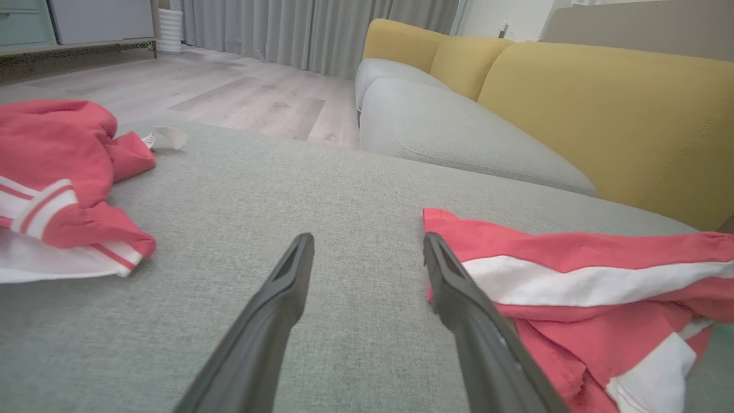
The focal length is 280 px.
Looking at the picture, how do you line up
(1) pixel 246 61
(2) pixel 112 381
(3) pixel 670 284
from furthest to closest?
(1) pixel 246 61 > (3) pixel 670 284 > (2) pixel 112 381

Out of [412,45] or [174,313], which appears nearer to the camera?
[174,313]

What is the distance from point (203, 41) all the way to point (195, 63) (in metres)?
1.100

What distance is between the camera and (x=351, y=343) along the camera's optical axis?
0.160 metres

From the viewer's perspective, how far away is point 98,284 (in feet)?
0.507

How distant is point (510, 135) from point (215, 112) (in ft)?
4.761

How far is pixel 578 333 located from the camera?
0.175 meters

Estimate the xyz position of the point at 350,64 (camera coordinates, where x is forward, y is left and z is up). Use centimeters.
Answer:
(334.0, 19.8, 185.6)

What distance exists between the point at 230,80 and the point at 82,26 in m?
0.879

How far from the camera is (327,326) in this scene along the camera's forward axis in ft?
0.539

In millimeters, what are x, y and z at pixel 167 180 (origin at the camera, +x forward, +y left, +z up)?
(250, 181, 35)

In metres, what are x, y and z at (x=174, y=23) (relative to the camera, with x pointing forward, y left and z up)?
(2.416, 1.729, 1.761)

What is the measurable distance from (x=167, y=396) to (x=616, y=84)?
1.078 m

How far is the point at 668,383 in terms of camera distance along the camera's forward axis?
0.153m

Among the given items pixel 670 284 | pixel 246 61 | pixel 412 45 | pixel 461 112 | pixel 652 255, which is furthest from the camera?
pixel 246 61

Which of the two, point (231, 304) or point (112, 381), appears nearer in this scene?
point (112, 381)

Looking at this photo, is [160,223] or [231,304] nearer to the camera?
[231,304]

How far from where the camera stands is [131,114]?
1250 millimetres

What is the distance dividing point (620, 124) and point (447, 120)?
443 mm

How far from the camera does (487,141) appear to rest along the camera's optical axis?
700 millimetres

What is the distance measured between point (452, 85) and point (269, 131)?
4.177 feet

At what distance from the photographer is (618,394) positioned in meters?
0.147

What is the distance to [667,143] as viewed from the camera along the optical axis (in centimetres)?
59.4
